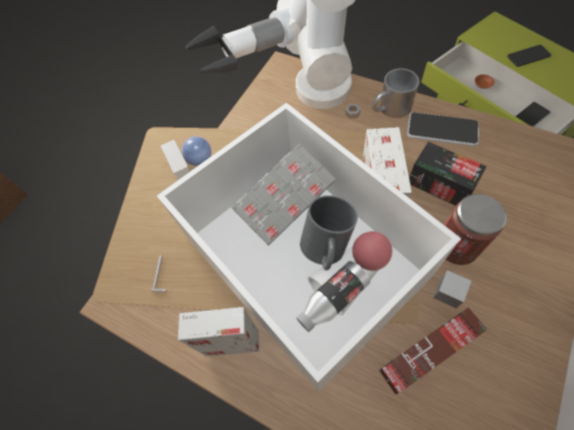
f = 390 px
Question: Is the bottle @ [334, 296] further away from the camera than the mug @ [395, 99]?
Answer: no

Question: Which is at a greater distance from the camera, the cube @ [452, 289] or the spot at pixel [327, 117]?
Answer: The spot at pixel [327, 117] sits farther back.

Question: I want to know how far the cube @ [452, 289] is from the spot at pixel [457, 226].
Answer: My estimate is 11.6cm.

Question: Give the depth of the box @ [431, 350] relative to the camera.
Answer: Roughly 64.2cm from the viewpoint.

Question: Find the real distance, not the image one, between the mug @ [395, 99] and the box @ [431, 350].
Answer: About 54.3cm apart.

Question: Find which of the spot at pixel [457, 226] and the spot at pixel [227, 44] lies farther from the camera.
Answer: Farther: the spot at pixel [227, 44]

